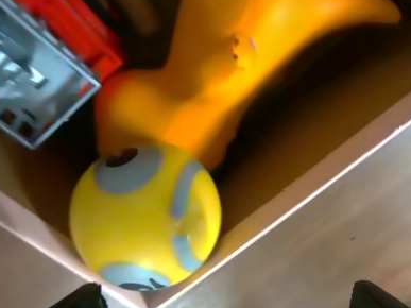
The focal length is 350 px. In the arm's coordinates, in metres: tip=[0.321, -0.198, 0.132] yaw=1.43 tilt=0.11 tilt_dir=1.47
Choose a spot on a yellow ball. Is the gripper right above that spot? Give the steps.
Yellow ball: pixel (145, 215)
Spot straight below the gripper: (217, 222)
Gap right in the picture ≈ -0.026 m
Gap up in the picture ≈ 0.010 m
Picture right, in the arm's axes = (cos(yaw), sin(yaw)) = (cos(1.43), sin(1.43)) = (0.140, 0.990)
Picture up, in the arm's axes = (-sin(yaw), cos(yaw)) = (-0.990, 0.140)
Move = gap right × picture right + gap up × picture up = -0.026 × (0.140, 0.990) + 0.010 × (-0.990, 0.140) = (-0.014, -0.024) m
New position = tip + move = (0.321, -0.198) + (-0.014, -0.024) = (0.307, -0.222) m
Distance to move = √((-0.014)² + (-0.024)²) = 0.028 m
Lined up (within 0.02 m)? 0.028 ≥ 0.02, so no
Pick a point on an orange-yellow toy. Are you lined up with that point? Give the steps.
Orange-yellow toy: pixel (229, 72)
Spot straight below the gripper: (217, 222)
Gap right in the picture ≈ 0.008 m
Gap up in the picture ≈ 0.051 m
Picture right, in the arm's axes = (cos(yaw), sin(yaw)) = (cos(1.43), sin(1.43)) = (0.140, 0.990)
Picture up, in the arm's axes = (-sin(yaw), cos(yaw)) = (-0.990, 0.140)
Move = gap right × picture right + gap up × picture up = 0.008 × (0.140, 0.990) + 0.051 × (-0.990, 0.140) = (-0.049, 0.015) m
New position = tip + move = (0.321, -0.198) + (-0.049, 0.015) = (0.272, -0.183) m
Distance to move = √((-0.049)² + 0.015²) = 0.051 m
Lined up (within 0.02 m)? 0.051 ≥ 0.02, so no
